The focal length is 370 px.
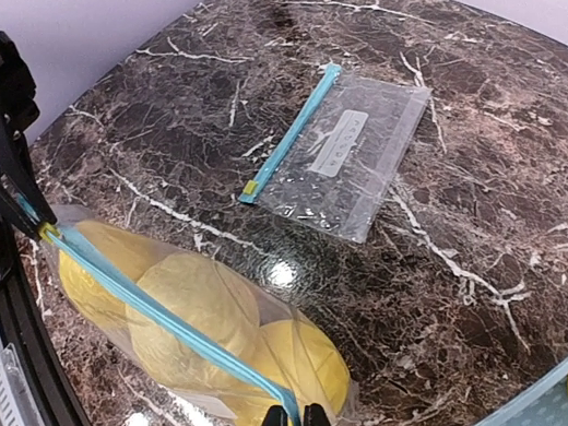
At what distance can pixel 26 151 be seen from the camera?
19.3 cm

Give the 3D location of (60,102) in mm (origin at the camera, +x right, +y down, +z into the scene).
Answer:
(-436, -220, 623)

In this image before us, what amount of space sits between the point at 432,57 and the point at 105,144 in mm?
453

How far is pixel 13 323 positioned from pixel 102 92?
0.409 metres

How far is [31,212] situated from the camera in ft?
0.550

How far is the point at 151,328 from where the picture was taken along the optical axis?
14.7 cm

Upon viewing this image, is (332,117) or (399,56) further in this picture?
(399,56)

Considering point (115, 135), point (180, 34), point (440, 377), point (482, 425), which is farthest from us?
point (180, 34)

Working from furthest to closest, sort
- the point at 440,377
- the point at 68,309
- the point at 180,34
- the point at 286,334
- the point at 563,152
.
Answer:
the point at 180,34 → the point at 68,309 → the point at 563,152 → the point at 440,377 → the point at 286,334

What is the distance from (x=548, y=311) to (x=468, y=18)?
41.1cm

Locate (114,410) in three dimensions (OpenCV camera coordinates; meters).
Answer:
(-0.157, 0.178, 0.286)

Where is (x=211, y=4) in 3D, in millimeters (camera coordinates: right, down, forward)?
(-143, -406, 647)

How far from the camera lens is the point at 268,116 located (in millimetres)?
422

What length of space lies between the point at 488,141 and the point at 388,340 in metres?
0.218

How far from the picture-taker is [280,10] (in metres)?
0.559

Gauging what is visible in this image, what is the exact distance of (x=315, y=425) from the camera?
77 mm

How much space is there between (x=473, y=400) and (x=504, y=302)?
0.262 feet

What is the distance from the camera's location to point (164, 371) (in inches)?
5.86

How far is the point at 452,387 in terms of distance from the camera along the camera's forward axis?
23.1 cm

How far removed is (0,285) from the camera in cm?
40.7

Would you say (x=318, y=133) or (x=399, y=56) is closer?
(x=318, y=133)

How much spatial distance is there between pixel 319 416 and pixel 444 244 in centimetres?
24.3
